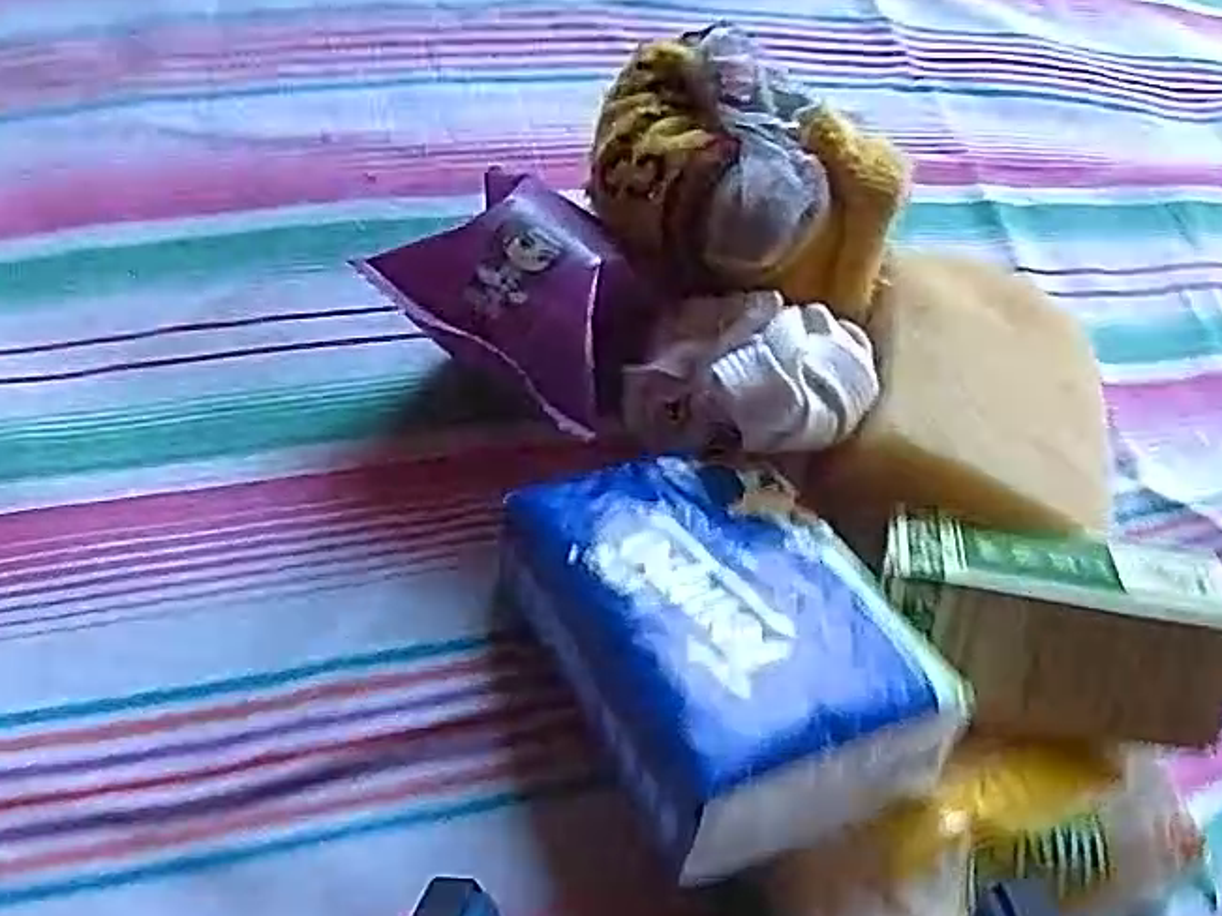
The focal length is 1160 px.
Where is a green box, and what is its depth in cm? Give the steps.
Location: (1070, 631)
Edges: (1042, 745), (1072, 535)
Size in the image = √((1072 - 1042)² + (745 - 535)²) = 212 px
Real size ≈ 4.0 cm
Distance from the camera = focal length × real size / size in the image = 1160 × 4.0 / 212 = 21.9 cm
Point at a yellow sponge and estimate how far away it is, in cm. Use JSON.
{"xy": [977, 406], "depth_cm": 22.7}
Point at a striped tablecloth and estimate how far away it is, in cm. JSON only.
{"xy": [104, 77], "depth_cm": 22.8}
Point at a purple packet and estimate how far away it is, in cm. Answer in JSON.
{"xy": [507, 284], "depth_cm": 20.5}
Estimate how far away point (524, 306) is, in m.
0.206
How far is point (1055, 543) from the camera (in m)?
0.215
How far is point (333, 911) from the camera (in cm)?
17.6
